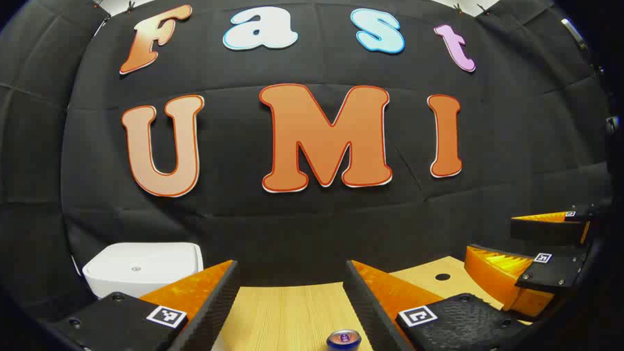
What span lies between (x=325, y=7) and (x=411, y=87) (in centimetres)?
37.3

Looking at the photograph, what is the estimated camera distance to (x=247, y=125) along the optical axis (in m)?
0.471

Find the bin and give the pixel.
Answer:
[141, 268]

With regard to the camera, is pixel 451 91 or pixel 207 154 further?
pixel 451 91

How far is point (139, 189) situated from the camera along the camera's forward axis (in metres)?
0.444

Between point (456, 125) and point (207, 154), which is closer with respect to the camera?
point (207, 154)

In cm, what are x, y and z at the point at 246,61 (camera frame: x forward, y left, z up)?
(46.4, 15.6, 32.0)

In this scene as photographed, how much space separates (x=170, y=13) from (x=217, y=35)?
0.264 m

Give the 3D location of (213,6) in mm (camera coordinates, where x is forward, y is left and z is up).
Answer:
(442, 291, 598)

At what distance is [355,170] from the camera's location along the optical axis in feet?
1.653

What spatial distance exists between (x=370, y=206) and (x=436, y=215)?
0.240m

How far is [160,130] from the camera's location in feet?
1.458

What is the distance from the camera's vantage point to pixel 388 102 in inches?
20.17

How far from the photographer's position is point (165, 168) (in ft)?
1.479

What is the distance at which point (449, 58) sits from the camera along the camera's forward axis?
54.3 centimetres

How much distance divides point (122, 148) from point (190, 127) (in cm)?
22.4

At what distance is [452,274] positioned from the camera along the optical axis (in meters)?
0.545

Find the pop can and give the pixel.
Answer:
(343, 347)
